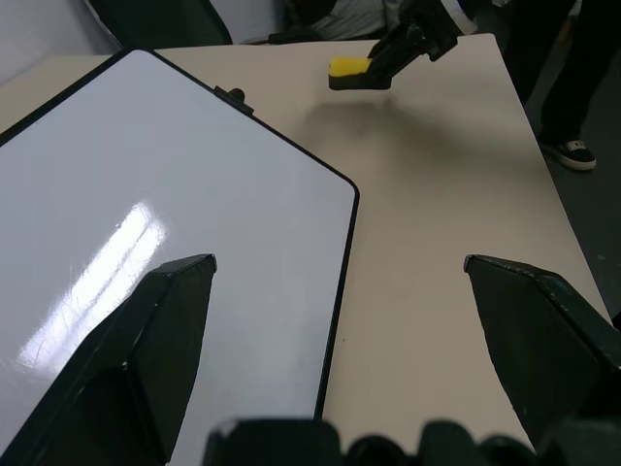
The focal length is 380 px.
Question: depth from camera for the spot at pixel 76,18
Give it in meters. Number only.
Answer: 0.878

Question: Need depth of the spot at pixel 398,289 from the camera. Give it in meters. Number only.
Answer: 0.258

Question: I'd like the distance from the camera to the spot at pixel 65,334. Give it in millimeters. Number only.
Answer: 163

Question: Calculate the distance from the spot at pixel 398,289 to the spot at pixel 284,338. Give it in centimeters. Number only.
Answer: 8.6

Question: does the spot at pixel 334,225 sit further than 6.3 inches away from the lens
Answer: Yes

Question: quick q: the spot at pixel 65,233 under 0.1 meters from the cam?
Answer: No

